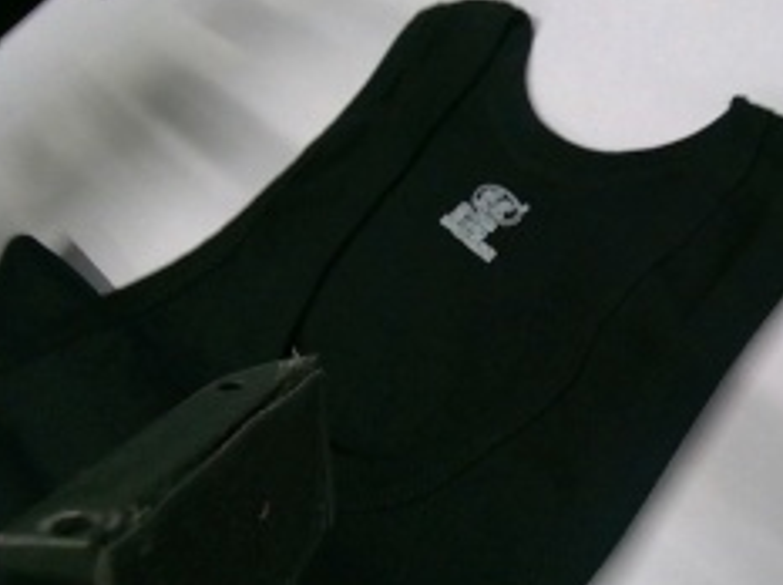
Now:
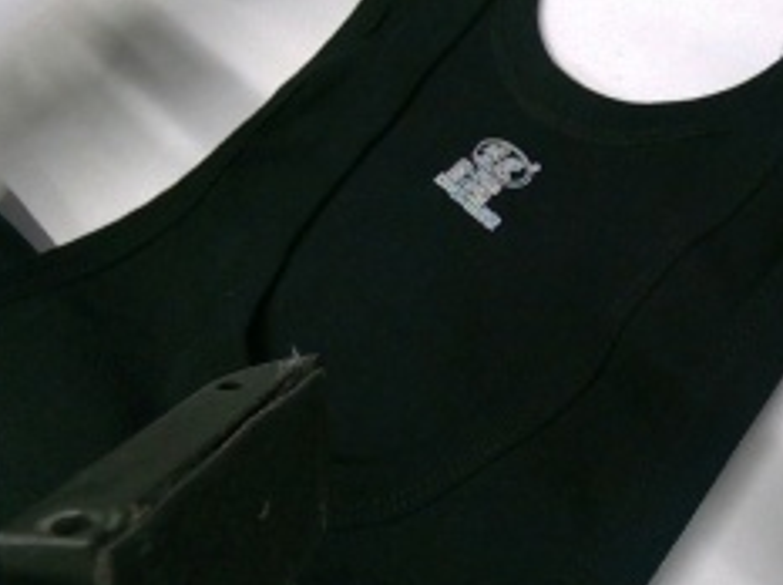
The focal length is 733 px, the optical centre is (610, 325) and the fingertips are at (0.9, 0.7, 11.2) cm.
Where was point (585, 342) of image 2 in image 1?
[566, 351]
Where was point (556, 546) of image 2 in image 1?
[544, 516]
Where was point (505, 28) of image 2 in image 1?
[498, 91]
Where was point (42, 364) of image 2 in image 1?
[109, 389]
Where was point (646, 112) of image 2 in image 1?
[616, 160]
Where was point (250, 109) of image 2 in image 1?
[281, 163]
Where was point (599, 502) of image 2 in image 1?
[579, 480]
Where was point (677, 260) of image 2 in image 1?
[640, 281]
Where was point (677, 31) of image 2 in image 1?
[642, 90]
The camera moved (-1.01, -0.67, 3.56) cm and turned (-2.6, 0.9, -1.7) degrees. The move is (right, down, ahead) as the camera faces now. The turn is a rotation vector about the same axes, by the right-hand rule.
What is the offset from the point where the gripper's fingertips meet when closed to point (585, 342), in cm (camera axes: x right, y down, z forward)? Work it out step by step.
In image 1: (566, 351)
Lens distortion: small
Without the rotation = (566, 351) rotated by (2.6, -0.9, 1.7) degrees = (554, 316)
Disparity in x = 554 − 585 = -31 px
Pixels from centre = 554 − 610 = -56 px
Depth = (focal length × move right − pixels from centre × move ahead) ÷ disparity = (733 × (-1.01) − (-56) × 3.56) ÷ (-31) = (-740.33 − (-199.36)) ÷ (-31) = -540.97 ÷ (-31) = 17.5 cm
Right of the camera = (x − centre x) × depth ÷ focal length = (585 − 610) × 17.5 ÷ 733 = -0.6 cm
Down from the camera = (y − centre y) × depth ÷ focal length = (342 − 325) × 17.5 ÷ 733 = 0.4 cm
From the fingertips = (right, down, depth) − fingertips = (-0.6, 0.4, 17.5) − (0.9, 0.7, 11.2) = (-1.5, -0.3, 6.3) cm
Between the fingers? no
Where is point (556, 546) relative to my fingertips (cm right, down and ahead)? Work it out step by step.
In image 1: (544, 516)
Lens distortion: small
Without the rotation = (544, 516) rotated by (2.6, -0.9, 1.7) degrees = (528, 479)
Disparity in y = 479 − 546 = -67 px
Pixels from centre = 479 − 325 = 154 px
Depth = (focal length × move down − pixels from centre × move ahead) ÷ disparity = (733 × (-0.67) − 154 × 3.56) ÷ (-67) = (-491.11 − 548.24) ÷ (-67) = -1039.35 ÷ (-67) = 15.5 cm
Right of the camera = (x − centre x) × depth ÷ focal length = (556 − 610) × 15.5 ÷ 733 = -1.1 cm
Down from the camera = (y − centre y) × depth ÷ focal length = (546 − 325) × 15.5 ÷ 733 = 4.7 cm
From the fingertips = (right, down, depth) − fingertips = (-1.1, 4.7, 15.5) − (0.9, 0.7, 11.2) = (-2.0, 4.0, 4.3) cm
Between the fingers? no
